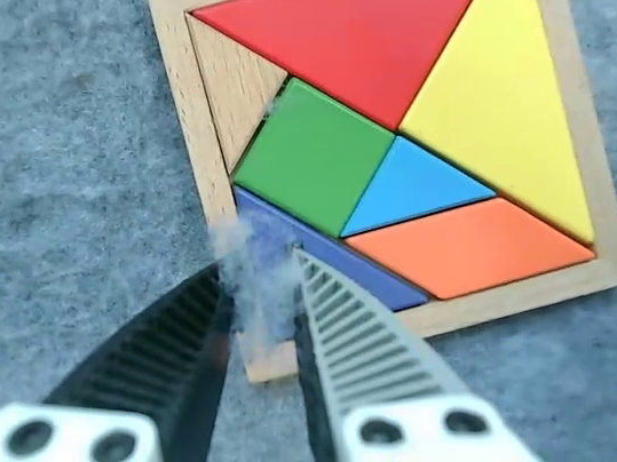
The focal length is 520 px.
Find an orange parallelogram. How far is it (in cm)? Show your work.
Position in the image: (473, 247)
Edges: (459, 208), (481, 290)
Size in pixels = sqrt((481 - 459)^2 + (290 - 208)^2) = 85 px
True size ≈ 2.5 cm
Distance = focal length * true size / size in pixels = 520 * 2.5 / 85 = 15.3 cm
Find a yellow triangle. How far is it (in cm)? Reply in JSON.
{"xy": [501, 108], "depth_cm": 15.2}
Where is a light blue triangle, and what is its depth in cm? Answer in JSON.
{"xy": [416, 186], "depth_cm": 15.1}
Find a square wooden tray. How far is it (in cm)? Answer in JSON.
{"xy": [167, 63], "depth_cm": 14.9}
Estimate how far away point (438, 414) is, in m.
0.076
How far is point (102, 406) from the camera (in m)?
0.080
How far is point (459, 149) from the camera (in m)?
0.151
